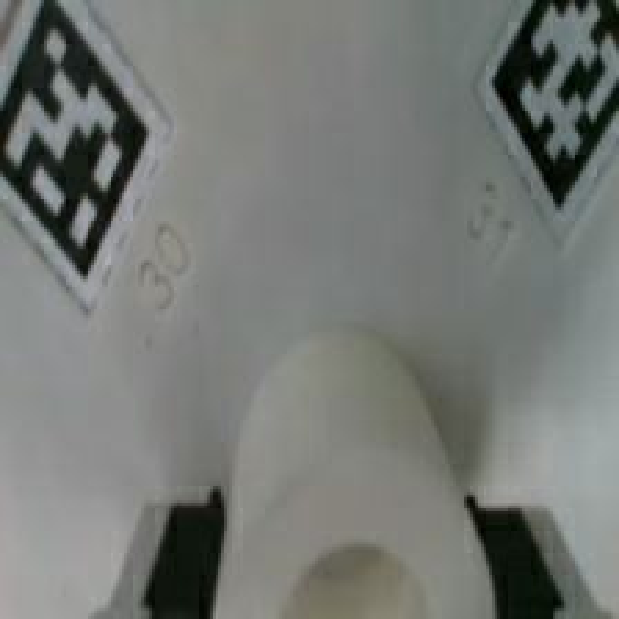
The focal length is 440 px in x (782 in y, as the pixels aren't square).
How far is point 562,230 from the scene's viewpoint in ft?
0.272

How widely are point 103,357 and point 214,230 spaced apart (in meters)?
0.025

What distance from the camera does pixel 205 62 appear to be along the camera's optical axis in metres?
0.074

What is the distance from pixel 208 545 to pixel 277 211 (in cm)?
3.4

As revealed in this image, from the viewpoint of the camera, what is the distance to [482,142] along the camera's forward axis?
7.9 centimetres

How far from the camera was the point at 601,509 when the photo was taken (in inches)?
3.67

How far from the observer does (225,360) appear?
82 millimetres

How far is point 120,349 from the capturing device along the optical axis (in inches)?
3.18

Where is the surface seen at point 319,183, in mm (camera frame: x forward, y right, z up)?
(78, 1, 12)

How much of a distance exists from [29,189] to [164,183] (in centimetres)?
2.3

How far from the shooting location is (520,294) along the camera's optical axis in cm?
8.4

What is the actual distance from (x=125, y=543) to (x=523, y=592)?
0.073 meters

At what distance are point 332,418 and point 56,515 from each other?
60 millimetres

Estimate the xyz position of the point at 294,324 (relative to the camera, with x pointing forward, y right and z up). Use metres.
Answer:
(0.082, -0.004, -0.002)

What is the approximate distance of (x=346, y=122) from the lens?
0.077 m

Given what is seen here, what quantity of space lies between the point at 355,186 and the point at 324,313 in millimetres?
14

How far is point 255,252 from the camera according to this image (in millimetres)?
79

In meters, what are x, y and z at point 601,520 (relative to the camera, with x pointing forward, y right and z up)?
(0.094, 0.062, -0.026)
